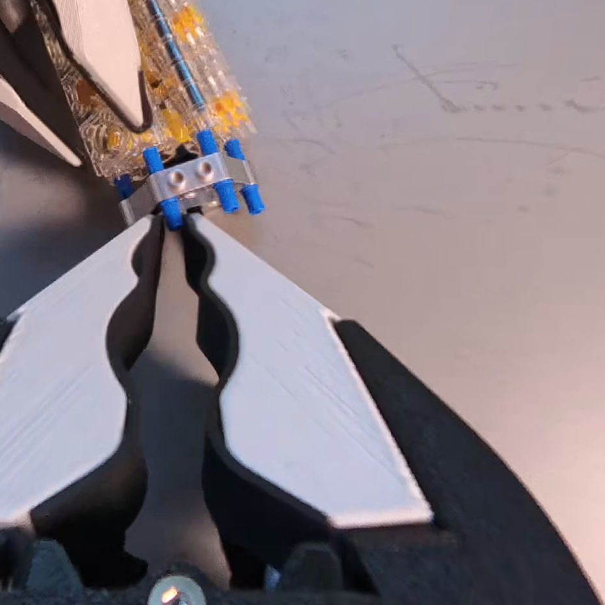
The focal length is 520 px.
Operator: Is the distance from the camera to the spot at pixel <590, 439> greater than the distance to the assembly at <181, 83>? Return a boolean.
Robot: True
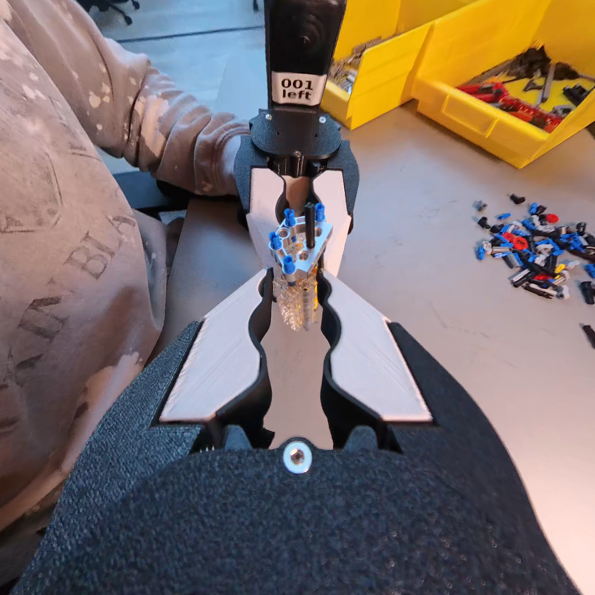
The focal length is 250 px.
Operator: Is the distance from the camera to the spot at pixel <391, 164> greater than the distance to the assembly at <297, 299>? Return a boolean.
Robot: True
